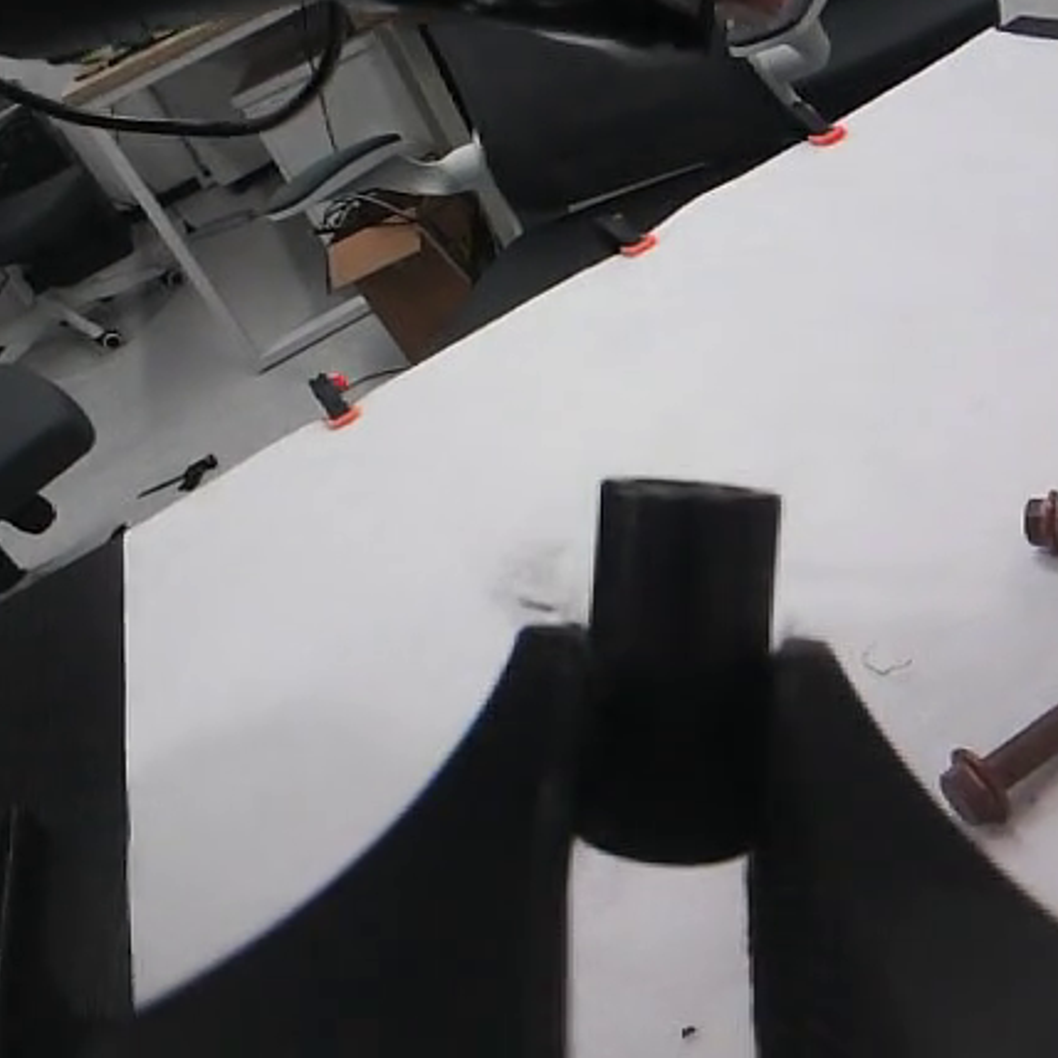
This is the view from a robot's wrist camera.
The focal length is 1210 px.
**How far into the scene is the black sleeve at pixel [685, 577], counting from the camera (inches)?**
4.3

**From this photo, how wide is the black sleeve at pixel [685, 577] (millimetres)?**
16

